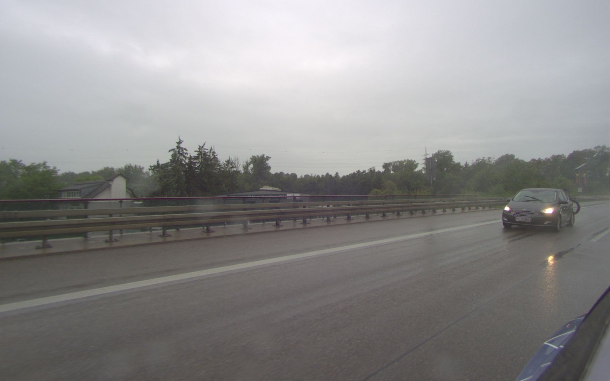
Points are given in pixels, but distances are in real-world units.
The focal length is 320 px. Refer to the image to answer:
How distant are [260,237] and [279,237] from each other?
0.58m

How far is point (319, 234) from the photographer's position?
9944mm

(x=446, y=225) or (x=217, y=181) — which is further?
(x=217, y=181)

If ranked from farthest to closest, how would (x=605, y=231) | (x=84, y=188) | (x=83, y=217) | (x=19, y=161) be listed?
(x=19, y=161)
(x=84, y=188)
(x=605, y=231)
(x=83, y=217)

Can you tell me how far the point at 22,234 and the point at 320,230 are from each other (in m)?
7.73

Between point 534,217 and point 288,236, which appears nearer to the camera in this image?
point 288,236

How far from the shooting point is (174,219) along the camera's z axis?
8.91 m

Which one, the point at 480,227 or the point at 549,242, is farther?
the point at 480,227

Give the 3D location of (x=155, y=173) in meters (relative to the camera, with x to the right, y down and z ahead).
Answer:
(-22.52, -2.06, 48.82)

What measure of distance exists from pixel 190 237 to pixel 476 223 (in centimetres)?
1143

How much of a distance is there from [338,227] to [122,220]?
6.82 m

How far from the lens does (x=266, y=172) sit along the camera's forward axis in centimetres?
6555

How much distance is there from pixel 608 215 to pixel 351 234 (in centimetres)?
1829

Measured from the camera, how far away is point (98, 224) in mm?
7614

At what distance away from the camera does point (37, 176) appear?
5910 centimetres

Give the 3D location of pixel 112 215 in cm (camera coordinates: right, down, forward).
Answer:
(-530, 76, 889)

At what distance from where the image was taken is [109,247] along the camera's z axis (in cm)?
733

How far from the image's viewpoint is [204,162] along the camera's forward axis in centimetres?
6516

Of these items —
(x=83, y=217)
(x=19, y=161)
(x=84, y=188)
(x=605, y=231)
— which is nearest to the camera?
(x=83, y=217)

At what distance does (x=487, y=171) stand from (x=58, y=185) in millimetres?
77371

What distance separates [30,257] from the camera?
20.8 feet

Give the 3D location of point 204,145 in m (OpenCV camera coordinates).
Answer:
(-20.39, -8.40, 66.55)

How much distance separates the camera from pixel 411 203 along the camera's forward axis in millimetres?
16945
